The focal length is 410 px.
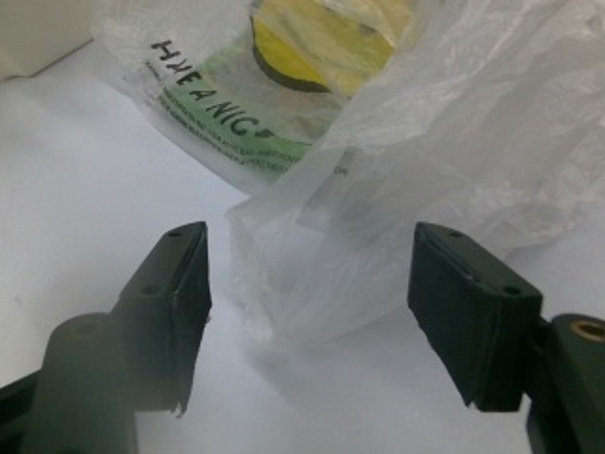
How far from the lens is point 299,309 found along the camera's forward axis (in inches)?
7.21

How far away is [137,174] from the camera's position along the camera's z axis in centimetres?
23.8

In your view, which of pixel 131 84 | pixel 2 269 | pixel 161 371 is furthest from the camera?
pixel 131 84

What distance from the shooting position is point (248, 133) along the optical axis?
225 millimetres

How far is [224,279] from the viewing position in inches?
7.97

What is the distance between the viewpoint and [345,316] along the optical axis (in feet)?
0.60

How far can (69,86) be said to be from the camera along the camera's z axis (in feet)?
0.92

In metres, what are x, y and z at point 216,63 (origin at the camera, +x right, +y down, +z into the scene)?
(-0.055, -0.103, 0.256)

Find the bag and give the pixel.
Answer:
(328, 263)

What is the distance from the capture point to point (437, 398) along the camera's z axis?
0.17 meters

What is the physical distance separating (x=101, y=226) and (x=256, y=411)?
0.13 meters

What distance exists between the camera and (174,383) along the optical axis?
0.07 meters

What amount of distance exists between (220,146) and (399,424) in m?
0.16

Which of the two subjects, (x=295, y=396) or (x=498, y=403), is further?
(x=295, y=396)

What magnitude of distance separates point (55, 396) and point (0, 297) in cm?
20.0

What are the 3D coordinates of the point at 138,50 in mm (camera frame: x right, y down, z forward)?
(-118, -127, 286)

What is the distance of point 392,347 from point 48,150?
0.24m

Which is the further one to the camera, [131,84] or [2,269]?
[131,84]
